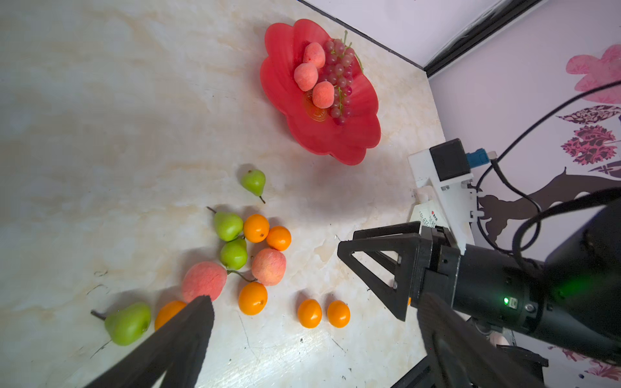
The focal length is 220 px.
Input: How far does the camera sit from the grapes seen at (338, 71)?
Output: Roughly 40.4 centimeters.
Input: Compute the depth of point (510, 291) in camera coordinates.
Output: 16.5 centimeters.
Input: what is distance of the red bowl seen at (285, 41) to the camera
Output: I'd estimate 35.8 centimeters.
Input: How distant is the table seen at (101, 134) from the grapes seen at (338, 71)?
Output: I get 35.5 centimeters.
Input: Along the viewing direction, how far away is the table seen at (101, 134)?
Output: I'd estimate 22.7 centimeters.
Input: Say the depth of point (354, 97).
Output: Depth: 45.2 centimeters.
